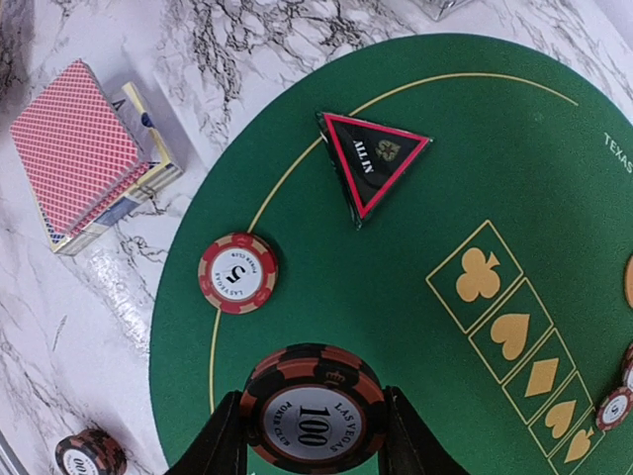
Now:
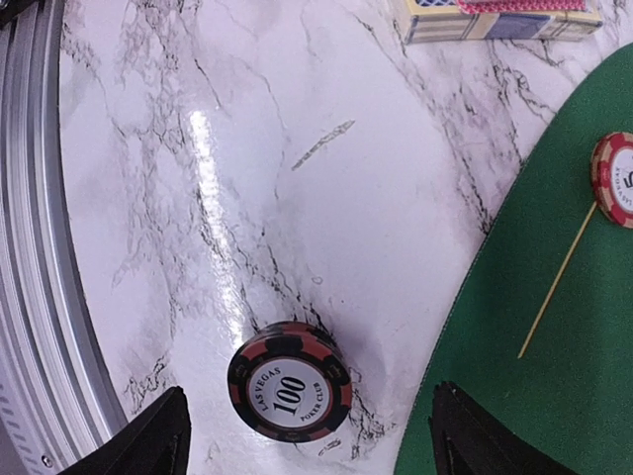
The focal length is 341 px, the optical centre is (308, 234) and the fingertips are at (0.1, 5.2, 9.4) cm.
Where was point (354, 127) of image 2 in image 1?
[67, 318]
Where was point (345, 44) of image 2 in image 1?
[49, 269]
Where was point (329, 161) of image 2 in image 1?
[64, 341]
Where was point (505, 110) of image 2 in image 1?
[134, 270]
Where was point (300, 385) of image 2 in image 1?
[81, 462]
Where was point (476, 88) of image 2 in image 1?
[114, 265]
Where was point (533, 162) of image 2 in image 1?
[160, 298]
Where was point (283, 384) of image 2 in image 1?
[75, 462]
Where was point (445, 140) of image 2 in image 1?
[107, 308]
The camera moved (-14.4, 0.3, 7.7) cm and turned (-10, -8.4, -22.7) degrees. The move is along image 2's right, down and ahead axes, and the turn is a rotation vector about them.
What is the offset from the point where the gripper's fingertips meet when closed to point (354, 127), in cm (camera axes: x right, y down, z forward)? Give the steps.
In image 1: (67, 318)
Lens distortion: too large to triangulate
Depth by eye ≈ 11.8 cm
Right of the camera ≈ 1.7 cm
Down from the camera ≈ -3.9 cm
From the fingertips = (right, down, depth) − fingertips = (1.7, -3.9, 11.8) − (0.1, 5.2, 9.4) = (1.6, -9.1, 2.4) cm
Between the fingers? no
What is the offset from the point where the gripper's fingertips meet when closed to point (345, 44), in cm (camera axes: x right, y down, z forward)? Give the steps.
In image 1: (49, 269)
Lens distortion: too large to triangulate
Depth by eye ≈ 11.6 cm
Right of the camera ≈ 1.4 cm
Down from the camera ≈ -7.3 cm
From the fingertips = (right, down, depth) − fingertips = (1.4, -7.3, 11.6) − (0.1, 5.2, 9.4) = (1.3, -12.5, 2.2) cm
Between the fingers? no
